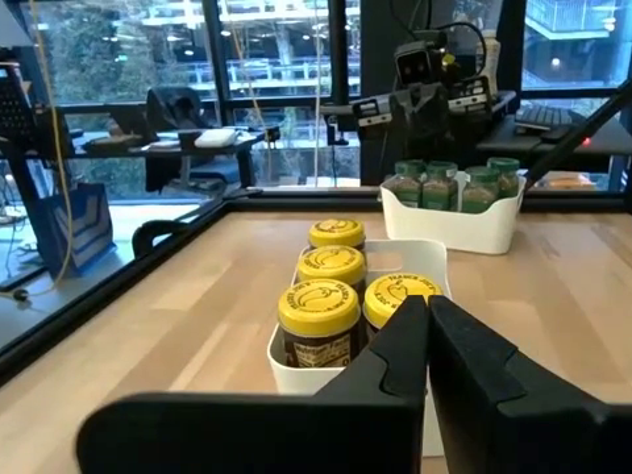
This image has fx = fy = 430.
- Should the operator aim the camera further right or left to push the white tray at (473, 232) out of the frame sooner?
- left
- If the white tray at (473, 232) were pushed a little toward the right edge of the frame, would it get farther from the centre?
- yes
